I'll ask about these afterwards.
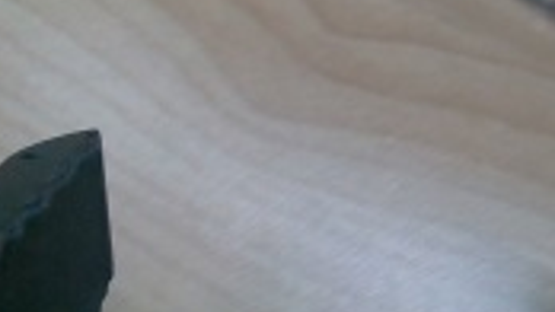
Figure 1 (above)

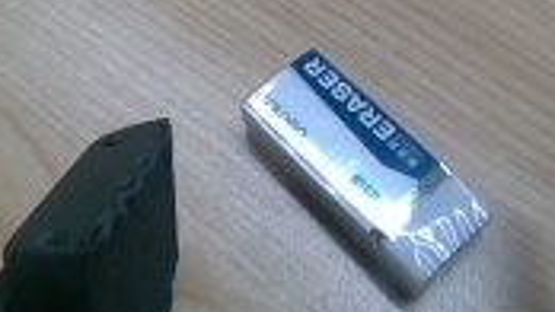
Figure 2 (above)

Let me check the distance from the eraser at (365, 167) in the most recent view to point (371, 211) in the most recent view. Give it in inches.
0.3 inches

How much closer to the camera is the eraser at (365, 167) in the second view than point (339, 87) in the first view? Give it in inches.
1.1 inches

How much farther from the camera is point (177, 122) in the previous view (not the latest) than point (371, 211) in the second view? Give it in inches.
1.2 inches

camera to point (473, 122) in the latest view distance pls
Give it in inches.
5.0 inches

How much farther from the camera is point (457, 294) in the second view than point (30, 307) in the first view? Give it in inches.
1.6 inches

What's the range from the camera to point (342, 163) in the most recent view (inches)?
4.5 inches

